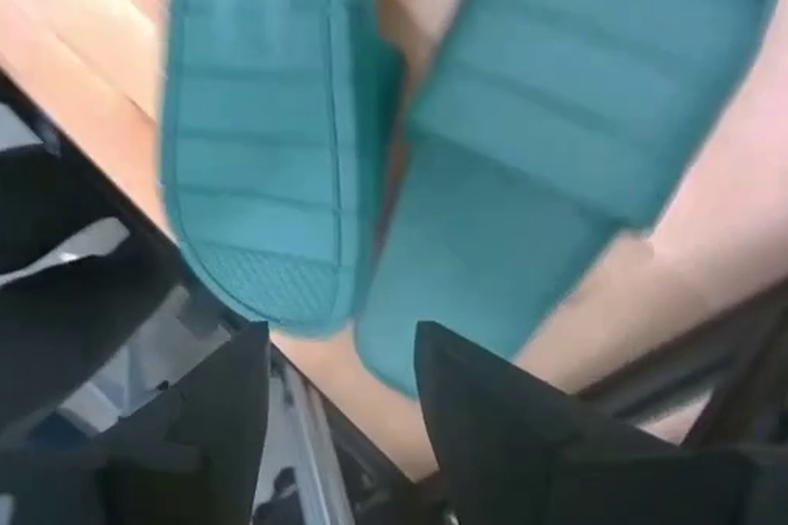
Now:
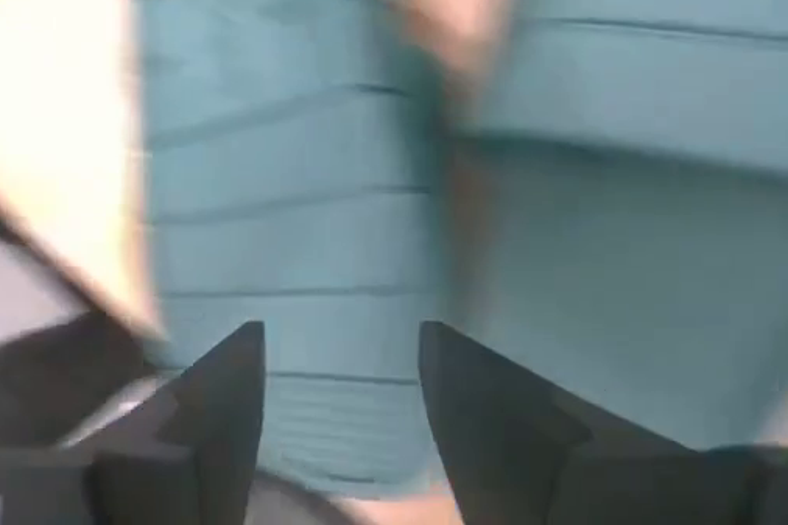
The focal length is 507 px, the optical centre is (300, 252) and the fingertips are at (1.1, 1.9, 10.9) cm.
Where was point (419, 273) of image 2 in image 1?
[362, 204]
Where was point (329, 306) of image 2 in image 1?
[298, 213]
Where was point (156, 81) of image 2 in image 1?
[184, 21]
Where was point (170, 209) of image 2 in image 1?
[183, 123]
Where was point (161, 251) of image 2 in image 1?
[168, 152]
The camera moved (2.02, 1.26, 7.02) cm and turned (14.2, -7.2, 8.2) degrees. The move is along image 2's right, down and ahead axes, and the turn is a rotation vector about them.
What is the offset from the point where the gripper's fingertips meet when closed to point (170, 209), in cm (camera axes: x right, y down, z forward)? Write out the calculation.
Same point in image 1: (183, 123)
Lens distortion: small
With the camera's turn undone = (183, 123) rotated by (-14.2, 7.2, -8.2) degrees = (243, 265)
Parallax in x = 243 - 170 = 73 px
Pixels from centre = 243 - 300 = -57 px
Depth = (focal length * move right - pixels from centre * move ahead) / parallax = (507 * 2.02 - (-57) * 7.02) / 73 = (1024.14 - (-400.14)) / 73 = 1424.28 / 73 = 19.5 cm
Right of the camera = (x - centre x) * depth / focal length = (170 - 300) * 19.5 / 507 = -5.0 cm
Down from the camera = (y - centre y) * depth / focal length = (209 - 252) * 19.5 / 507 = -1.7 cm
Offset = (right, down, depth) - fingertips = (-5.0, -1.7, 19.5) - (1.1, 1.9, 10.9) = (-6.1, -3.6, 8.6) cm
Between the fingers? no
